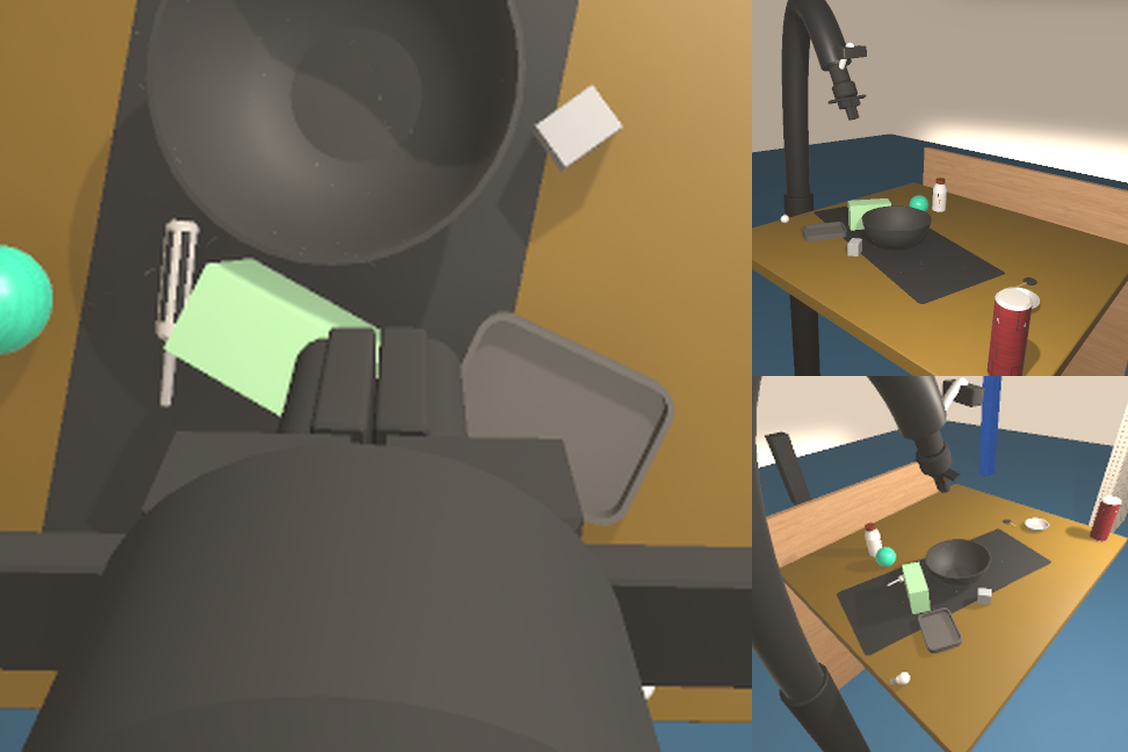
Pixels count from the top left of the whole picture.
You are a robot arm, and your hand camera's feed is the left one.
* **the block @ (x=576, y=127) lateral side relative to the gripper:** Right.
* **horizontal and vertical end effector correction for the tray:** Right: 9 cm, then down: 17 cm.
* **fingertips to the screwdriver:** 33 cm.
